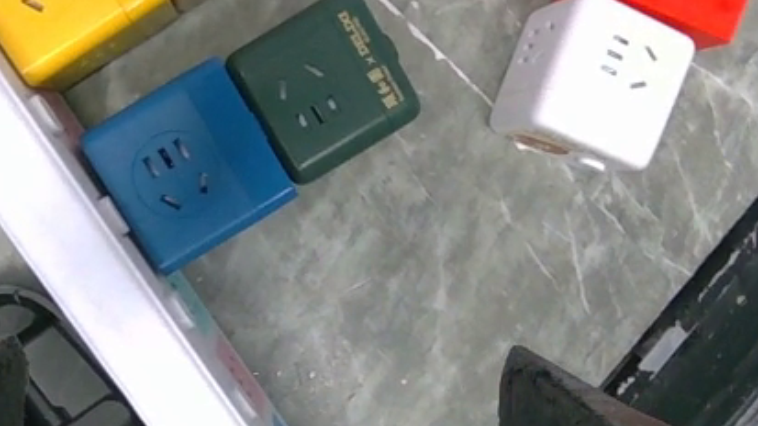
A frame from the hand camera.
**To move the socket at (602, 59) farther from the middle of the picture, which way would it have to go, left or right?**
Right

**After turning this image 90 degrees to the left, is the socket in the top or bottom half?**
Top

